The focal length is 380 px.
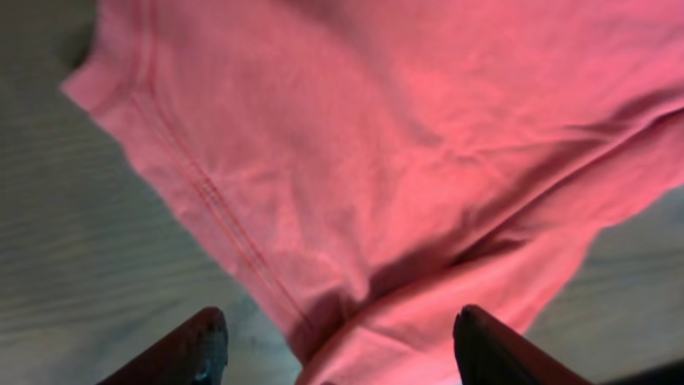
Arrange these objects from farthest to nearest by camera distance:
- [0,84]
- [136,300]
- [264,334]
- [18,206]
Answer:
[264,334]
[136,300]
[18,206]
[0,84]

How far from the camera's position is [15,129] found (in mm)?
161

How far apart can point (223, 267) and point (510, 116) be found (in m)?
0.171

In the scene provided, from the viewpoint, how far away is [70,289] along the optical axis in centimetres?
19.6

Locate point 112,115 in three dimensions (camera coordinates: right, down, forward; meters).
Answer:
(-0.100, -0.034, 0.165)

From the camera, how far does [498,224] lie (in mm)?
223

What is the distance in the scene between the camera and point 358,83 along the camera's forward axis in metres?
0.177

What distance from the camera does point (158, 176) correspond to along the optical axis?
179 millimetres

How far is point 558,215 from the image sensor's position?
22.7 centimetres

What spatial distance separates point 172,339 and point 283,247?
133 millimetres

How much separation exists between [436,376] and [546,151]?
0.542 feet

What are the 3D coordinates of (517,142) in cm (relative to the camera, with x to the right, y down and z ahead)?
(9.4, -2.7, 20.3)

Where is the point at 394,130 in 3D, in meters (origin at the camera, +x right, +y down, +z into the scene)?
(0.026, -0.031, 0.189)

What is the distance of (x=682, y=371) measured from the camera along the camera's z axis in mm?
315

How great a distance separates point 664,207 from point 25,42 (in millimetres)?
352

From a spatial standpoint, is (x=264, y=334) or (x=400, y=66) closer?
(x=400, y=66)

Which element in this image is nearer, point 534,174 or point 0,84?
point 0,84

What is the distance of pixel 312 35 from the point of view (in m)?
0.165

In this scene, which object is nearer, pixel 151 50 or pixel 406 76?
pixel 151 50

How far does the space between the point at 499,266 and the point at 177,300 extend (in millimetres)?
190

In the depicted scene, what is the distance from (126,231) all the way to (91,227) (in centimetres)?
1.6

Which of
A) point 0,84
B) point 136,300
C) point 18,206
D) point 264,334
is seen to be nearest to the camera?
point 0,84

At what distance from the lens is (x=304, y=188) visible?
19.4 cm
